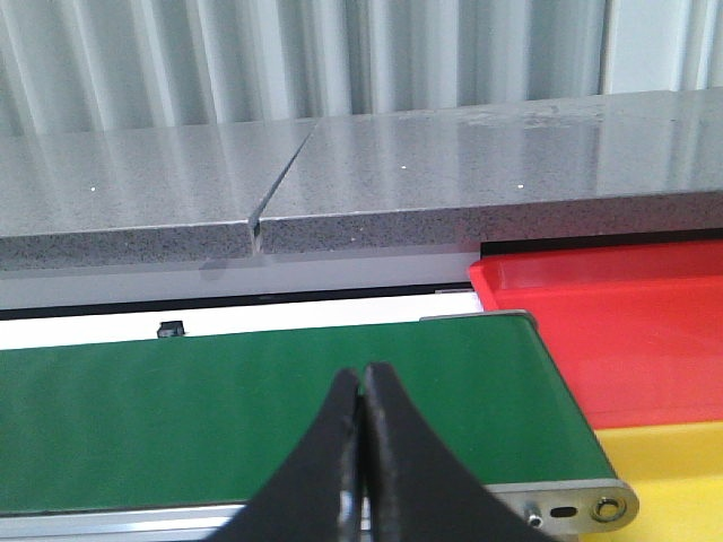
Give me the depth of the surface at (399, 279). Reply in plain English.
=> Along the camera's viewing axis, the surface at (399, 279) is 569 millimetres out.
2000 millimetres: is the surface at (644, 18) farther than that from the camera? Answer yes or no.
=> No
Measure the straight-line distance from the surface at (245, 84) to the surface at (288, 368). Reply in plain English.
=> Between the surface at (245, 84) and the surface at (288, 368), the distance is 915 millimetres.
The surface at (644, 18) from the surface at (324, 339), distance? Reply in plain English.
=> The distance of the surface at (644, 18) from the surface at (324, 339) is about 974 millimetres.
